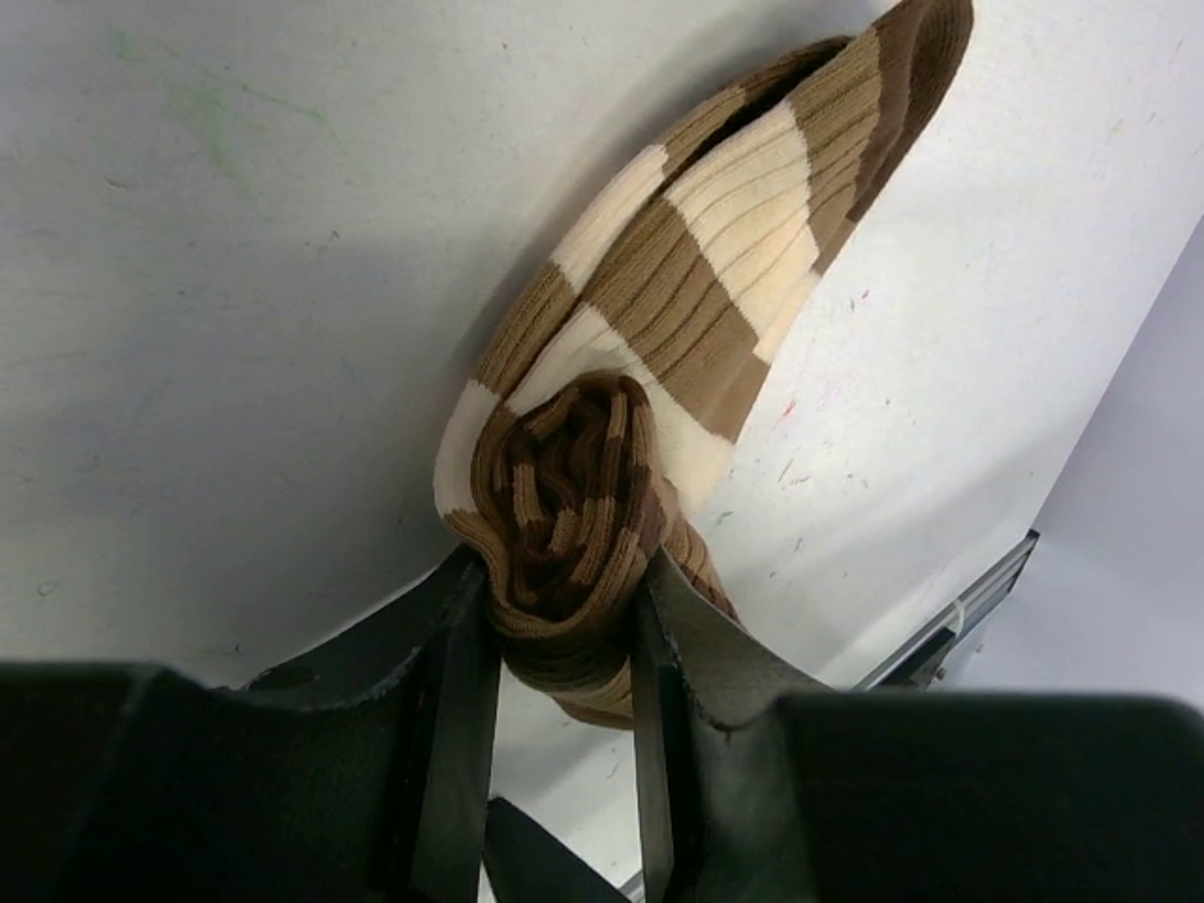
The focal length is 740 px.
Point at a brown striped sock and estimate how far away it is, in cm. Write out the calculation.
Location: (595, 424)
Edge pixels: (526, 681), (778, 61)
Apparent size = √((778 - 526)² + (681 - 61)²) = 669 px
Real size ≈ 12.0 cm
Distance = focal length · real size / apparent size = 740 · 12.0 / 669 = 13.3 cm
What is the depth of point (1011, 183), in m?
0.255
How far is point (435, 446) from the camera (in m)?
0.135
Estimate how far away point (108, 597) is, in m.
0.106
